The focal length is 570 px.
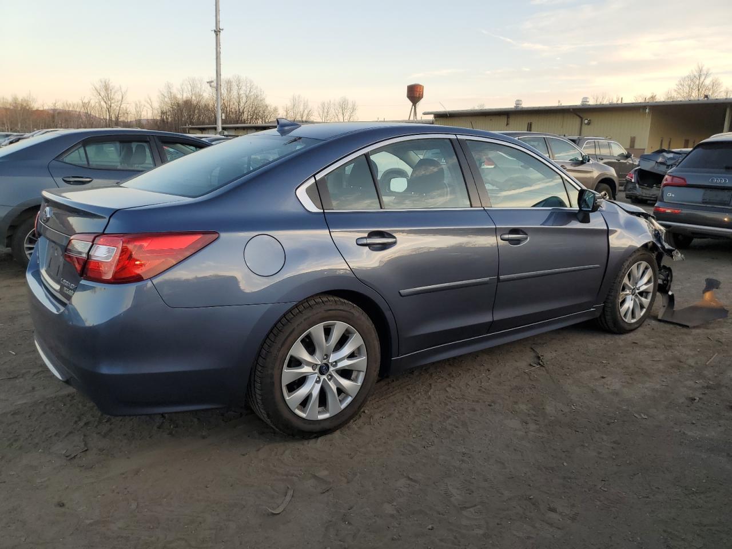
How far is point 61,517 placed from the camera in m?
2.33

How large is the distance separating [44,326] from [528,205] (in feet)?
9.78

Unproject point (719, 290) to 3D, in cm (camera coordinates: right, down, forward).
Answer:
(380, 17, 610)

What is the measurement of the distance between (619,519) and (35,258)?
10.4ft

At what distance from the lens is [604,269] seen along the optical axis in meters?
4.32

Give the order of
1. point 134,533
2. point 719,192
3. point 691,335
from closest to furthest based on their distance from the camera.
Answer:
point 134,533, point 691,335, point 719,192

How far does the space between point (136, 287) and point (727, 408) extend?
3.39 meters

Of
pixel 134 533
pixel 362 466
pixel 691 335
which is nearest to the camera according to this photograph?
pixel 134 533

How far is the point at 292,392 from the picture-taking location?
9.45 ft

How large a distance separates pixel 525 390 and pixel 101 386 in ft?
8.11

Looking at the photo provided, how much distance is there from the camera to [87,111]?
57844 millimetres

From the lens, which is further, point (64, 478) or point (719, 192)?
point (719, 192)

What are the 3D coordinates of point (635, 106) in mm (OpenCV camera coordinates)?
(13353, -8330, 28203)

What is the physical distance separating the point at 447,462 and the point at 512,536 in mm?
561

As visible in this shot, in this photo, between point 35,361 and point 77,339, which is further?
point 35,361

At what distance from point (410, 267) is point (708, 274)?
5.49 metres

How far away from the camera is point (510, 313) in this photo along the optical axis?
373 cm

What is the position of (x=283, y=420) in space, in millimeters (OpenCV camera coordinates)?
(-411, 727, 2828)

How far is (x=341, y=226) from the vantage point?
9.57 ft

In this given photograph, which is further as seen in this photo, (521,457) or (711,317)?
(711,317)

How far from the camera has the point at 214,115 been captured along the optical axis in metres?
59.3

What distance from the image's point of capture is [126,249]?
2.40 meters

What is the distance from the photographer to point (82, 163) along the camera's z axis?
6.29 metres
